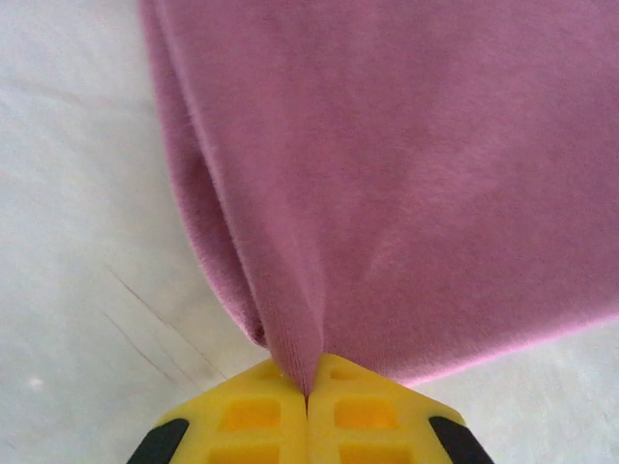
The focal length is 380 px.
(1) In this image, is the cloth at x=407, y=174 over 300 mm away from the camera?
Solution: no
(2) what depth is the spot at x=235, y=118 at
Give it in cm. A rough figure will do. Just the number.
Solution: 9
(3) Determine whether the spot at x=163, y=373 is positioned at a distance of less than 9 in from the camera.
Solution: yes
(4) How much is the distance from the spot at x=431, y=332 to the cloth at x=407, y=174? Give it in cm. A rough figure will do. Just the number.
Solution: 5
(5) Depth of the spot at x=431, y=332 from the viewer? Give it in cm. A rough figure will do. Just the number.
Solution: 11
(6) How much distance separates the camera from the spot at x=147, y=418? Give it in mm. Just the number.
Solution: 98
